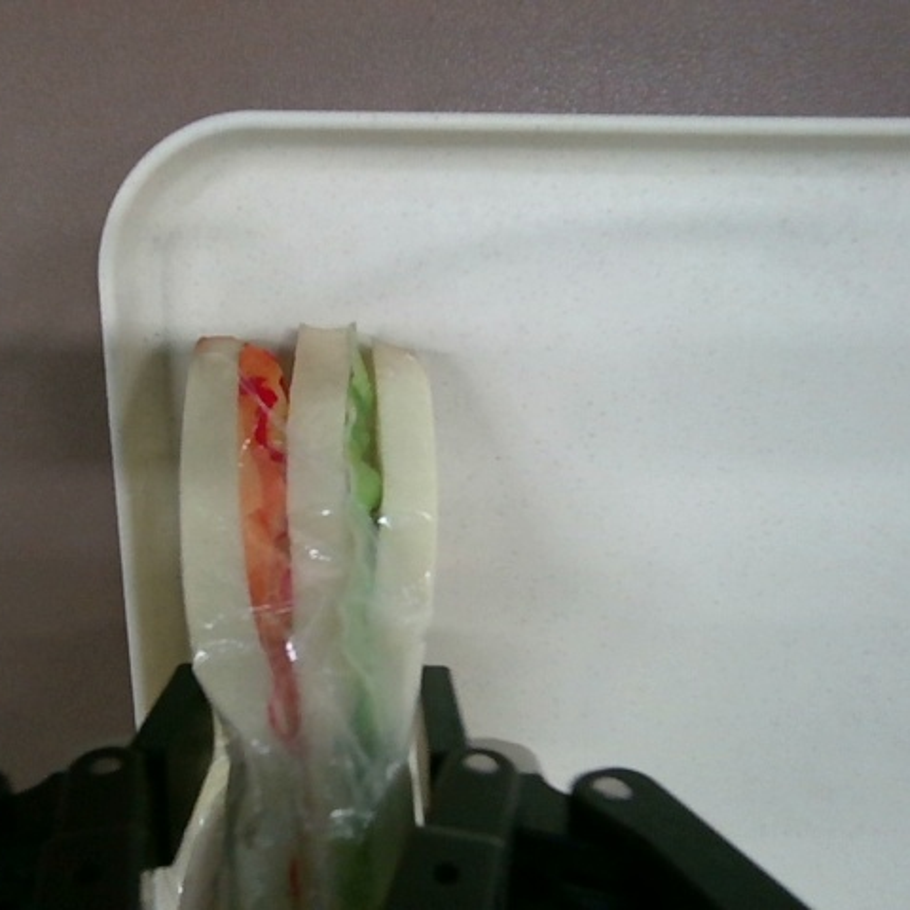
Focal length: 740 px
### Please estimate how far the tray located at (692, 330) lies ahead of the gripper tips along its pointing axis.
1.8 centimetres

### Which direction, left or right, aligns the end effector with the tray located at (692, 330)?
right

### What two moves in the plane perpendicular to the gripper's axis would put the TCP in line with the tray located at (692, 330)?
right: 8.6 centimetres, up: 8.1 centimetres

